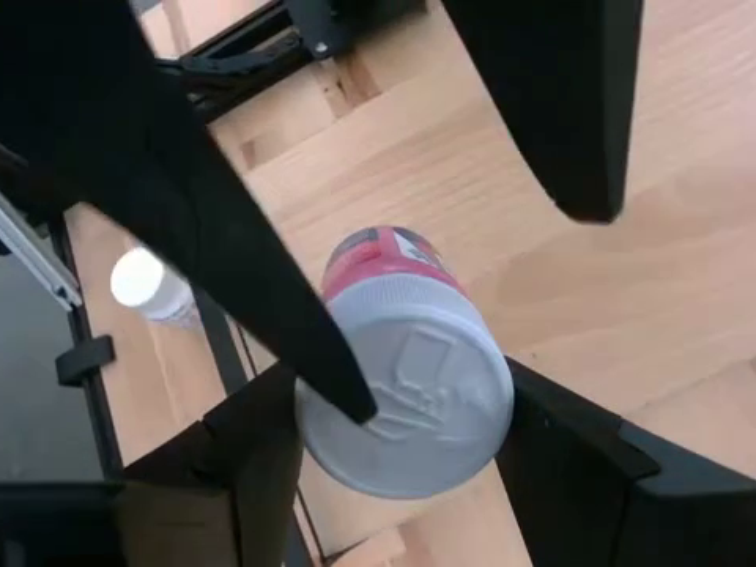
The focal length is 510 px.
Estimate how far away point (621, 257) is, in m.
0.221
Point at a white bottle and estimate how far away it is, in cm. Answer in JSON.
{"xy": [151, 290], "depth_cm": 35.0}
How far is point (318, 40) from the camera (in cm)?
45.4
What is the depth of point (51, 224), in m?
0.512
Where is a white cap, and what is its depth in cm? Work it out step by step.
Position in the image: (435, 369)
Endpoints: (368, 494), (449, 287)
Size in the image = √((449 − 368)² + (494 − 287)²) = 222 px
True size ≈ 4.0 cm
Distance from the camera = focal length × true size ÷ size in the image = 510 × 4.0 ÷ 222 = 9.2 cm
